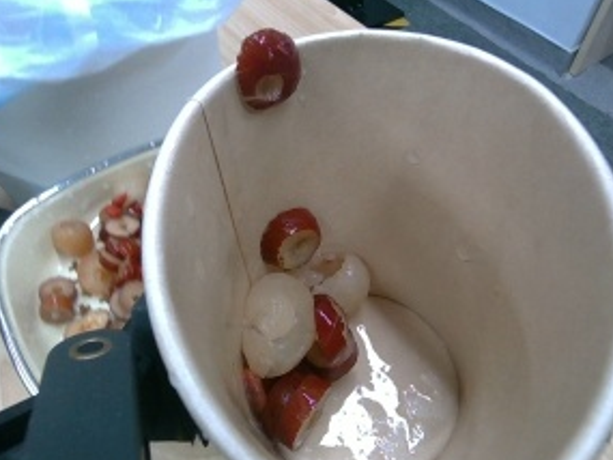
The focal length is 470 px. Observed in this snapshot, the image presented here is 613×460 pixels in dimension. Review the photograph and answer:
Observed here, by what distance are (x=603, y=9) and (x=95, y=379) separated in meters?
1.61

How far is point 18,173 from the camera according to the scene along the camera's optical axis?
31.9cm

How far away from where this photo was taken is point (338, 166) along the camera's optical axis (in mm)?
134

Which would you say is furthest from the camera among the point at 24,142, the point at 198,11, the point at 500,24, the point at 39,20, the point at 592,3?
the point at 500,24

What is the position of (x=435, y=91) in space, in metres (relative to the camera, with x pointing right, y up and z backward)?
(0.029, 0.031, -0.104)

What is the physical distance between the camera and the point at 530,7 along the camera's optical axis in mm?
1429

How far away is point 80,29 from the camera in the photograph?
0.686 ft

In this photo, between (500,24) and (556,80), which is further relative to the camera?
(500,24)

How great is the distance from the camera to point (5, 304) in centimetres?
22.0

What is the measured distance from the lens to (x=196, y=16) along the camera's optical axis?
25.9 centimetres

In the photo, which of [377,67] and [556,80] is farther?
[556,80]

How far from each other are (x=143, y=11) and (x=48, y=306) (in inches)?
5.83

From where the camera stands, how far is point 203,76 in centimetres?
34.6

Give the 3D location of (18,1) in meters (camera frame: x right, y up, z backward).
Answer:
(-0.119, 0.095, -0.196)

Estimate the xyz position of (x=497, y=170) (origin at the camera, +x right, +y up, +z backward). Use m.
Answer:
(0.043, 0.013, -0.103)

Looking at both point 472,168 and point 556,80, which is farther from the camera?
point 556,80

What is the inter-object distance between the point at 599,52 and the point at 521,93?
5.525 feet

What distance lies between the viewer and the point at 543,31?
1438 millimetres

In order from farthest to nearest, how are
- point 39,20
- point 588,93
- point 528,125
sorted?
point 588,93
point 39,20
point 528,125

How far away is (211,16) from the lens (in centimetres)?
26.7

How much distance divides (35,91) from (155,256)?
230 millimetres

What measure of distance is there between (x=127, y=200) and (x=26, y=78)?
0.07m

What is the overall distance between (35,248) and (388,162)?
0.20m
